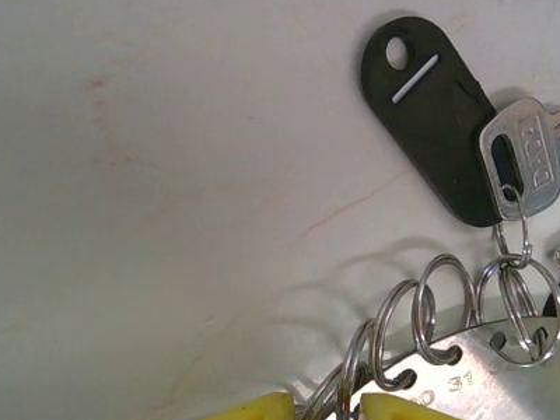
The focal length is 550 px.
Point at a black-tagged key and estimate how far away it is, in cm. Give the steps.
Position in the image: (434, 108)
Edge pixels: (379, 28), (494, 197)
Span in pixels = sqrt((494 - 379)**2 + (197 - 28)**2) = 204 px
Real span ~ 4.3 cm
Depth = focal length * real span / span in pixels = 550 * 4.3 / 204 = 11.6 cm
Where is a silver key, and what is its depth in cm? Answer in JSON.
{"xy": [534, 140], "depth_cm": 12.0}
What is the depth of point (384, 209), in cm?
11.2
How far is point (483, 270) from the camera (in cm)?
12.3
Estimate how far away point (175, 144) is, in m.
0.10
